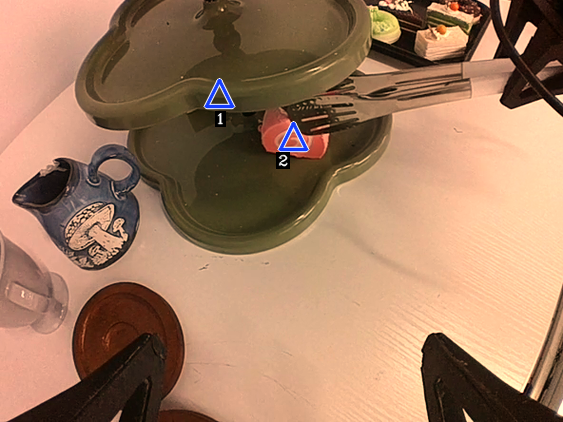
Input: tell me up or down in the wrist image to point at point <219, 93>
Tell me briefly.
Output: Looks like up.
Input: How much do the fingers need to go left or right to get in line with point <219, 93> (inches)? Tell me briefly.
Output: 1.6in to the left, more or less.
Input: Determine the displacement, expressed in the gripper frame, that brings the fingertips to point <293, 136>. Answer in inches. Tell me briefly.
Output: Looks like 0.1in to the left, 0.4in up and 8.2in forward.
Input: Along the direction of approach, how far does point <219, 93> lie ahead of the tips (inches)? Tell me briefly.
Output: 4.3in in the pointing direction.
